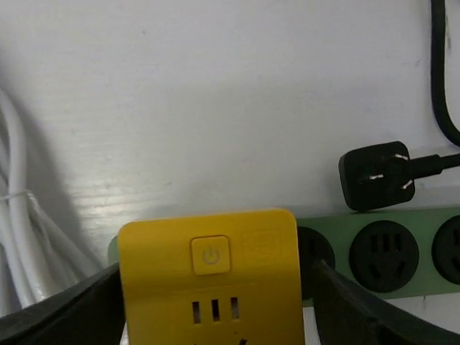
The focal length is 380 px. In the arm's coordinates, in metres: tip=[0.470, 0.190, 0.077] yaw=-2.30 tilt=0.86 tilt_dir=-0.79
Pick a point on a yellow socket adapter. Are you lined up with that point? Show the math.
Yellow socket adapter: at (211, 299)
Spot straight below the gripper: (219, 272)
Offset right in the picture ≈ -0.003 m
Offset up in the picture ≈ -0.005 m
Picture right, in the arm's axes = (cos(yaw), sin(yaw)) = (cos(-2.30), sin(-2.30)) = (-0.666, -0.746)
Picture up, in the arm's axes = (-sin(yaw), cos(yaw)) = (0.746, -0.666)
Move = offset right × picture right + offset up × picture up = -0.003 × (-0.666, -0.746) + (-0.005) × (0.746, -0.666) = (-0.002, 0.006) m
Target = tip + move = (0.470, 0.190) + (-0.002, 0.006) = (0.468, 0.196) m
Distance to move = √((-0.002)² + 0.006²) = 0.006 m
Lined up (within 0.02 m)? 0.006 < 0.02, so yes
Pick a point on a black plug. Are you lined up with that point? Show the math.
Black plug: at (377, 179)
Spot straight below the gripper: (219, 272)
Offset right in the picture ≈ 0.086 m
Offset up in the picture ≈ 0.042 m
Picture right, in the arm's axes = (cos(yaw), sin(yaw)) = (cos(-2.30), sin(-2.30)) = (-0.666, -0.746)
Picture up, in the arm's axes = (-sin(yaw), cos(yaw)) = (0.746, -0.666)
Move = offset right × picture right + offset up × picture up = 0.086 × (-0.666, -0.746) + 0.042 × (0.746, -0.666) = (-0.026, -0.092) m
Target = tip + move = (0.470, 0.190) + (-0.026, -0.092) = (0.444, 0.098) m
Distance to move = √((-0.026)² + (-0.092)²) = 0.096 m
Lined up (within 0.02 m)? 0.096 ≥ 0.02, so no
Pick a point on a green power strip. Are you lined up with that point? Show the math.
Green power strip: at (416, 251)
Spot straight below the gripper: (219, 272)
Offset right in the picture ≈ 0.101 m
Offset up in the picture ≈ 0.004 m
Picture right, in the arm's axes = (cos(yaw), sin(yaw)) = (cos(-2.30), sin(-2.30)) = (-0.666, -0.746)
Picture up, in the arm's axes = (-sin(yaw), cos(yaw)) = (0.746, -0.666)
Move = offset right × picture right + offset up × picture up = 0.101 × (-0.666, -0.746) + 0.004 × (0.746, -0.666) = (-0.064, -0.078) m
Target = tip + move = (0.470, 0.190) + (-0.064, -0.078) = (0.406, 0.112) m
Distance to move = √((-0.064)² + (-0.078)²) = 0.101 m
Lined up (within 0.02 m)? 0.101 ≥ 0.02, so no
